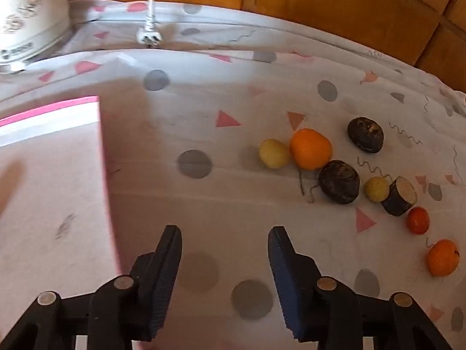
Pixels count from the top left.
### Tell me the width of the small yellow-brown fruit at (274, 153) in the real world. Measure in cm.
~2.7cm

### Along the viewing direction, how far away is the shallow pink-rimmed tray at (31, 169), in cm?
~19.0cm

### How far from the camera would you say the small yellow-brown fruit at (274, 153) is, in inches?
~8.9in

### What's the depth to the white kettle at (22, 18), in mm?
~226mm

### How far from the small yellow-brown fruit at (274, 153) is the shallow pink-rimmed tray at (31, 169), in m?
~0.218m

